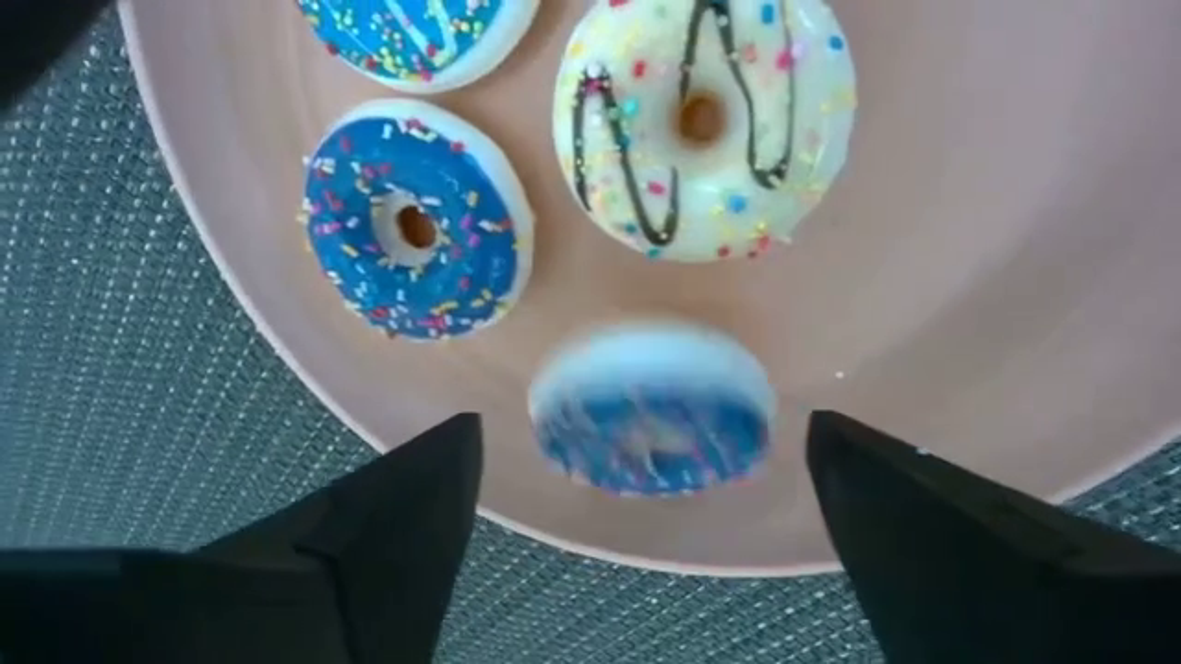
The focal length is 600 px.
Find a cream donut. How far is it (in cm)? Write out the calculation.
Location: (707, 93)
Endpoints: (554, 130), (849, 130)
Apparent size = 849 - 554 = 295 px
Physical size: about 4.7 cm
Depth = focal length * physical size / apparent size = 600 * 4.7 / 295 = 9.6 cm
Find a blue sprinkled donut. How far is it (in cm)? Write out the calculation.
Location: (654, 395)
Endpoints: (530, 409), (774, 409)
Apparent size = 774 - 530 = 244 px
Physical size: about 5.0 cm
Depth = focal length * physical size / apparent size = 600 * 5.0 / 244 = 12.3 cm
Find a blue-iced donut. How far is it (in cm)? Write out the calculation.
Location: (403, 159)
Endpoints: (361, 105), (473, 330)
Apparent size = sqrt((473 - 361)^2 + (330 - 105)^2) = 251 px
Physical size: about 4.7 cm
Depth = focal length * physical size / apparent size = 600 * 4.7 / 251 = 11.2 cm
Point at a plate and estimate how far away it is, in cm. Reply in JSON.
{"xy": [962, 312], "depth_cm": 11.3}
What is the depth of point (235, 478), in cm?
20.1
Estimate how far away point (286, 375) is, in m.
0.173
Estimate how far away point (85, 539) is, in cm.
24.4
